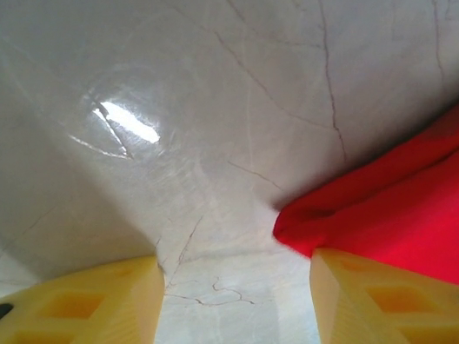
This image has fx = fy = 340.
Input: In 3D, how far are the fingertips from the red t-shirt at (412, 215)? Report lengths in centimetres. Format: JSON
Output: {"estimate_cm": 4.7}
